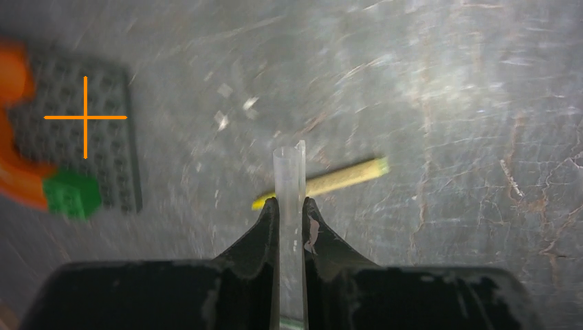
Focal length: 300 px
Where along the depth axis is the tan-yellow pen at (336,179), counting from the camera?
about 198 millimetres
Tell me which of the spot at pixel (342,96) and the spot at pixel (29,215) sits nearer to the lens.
the spot at pixel (342,96)
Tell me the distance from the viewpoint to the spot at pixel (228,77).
about 184 millimetres
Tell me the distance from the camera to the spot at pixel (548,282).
about 225 millimetres
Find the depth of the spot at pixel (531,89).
about 157 millimetres
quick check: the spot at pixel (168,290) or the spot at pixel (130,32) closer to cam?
the spot at pixel (168,290)
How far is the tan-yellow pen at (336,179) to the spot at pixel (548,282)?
about 186 millimetres
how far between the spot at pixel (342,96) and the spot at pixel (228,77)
about 71 millimetres
